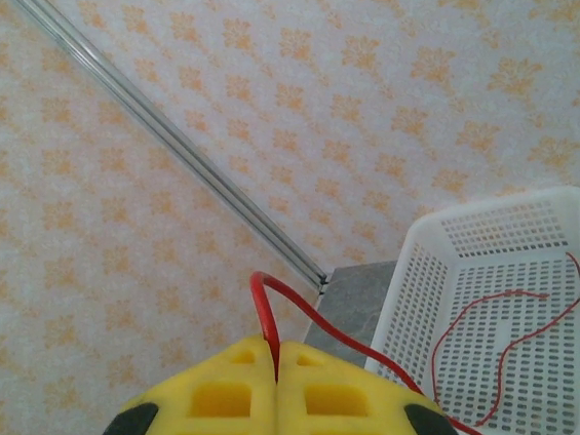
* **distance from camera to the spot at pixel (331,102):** 610mm
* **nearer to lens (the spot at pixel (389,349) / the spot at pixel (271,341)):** the spot at pixel (271,341)
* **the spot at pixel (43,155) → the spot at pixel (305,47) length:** 466mm
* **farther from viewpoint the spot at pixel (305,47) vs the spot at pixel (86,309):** the spot at pixel (86,309)
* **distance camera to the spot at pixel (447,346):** 619mm
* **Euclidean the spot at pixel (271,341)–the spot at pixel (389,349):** 542mm
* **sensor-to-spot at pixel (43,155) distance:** 657mm
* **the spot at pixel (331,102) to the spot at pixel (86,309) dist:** 521mm
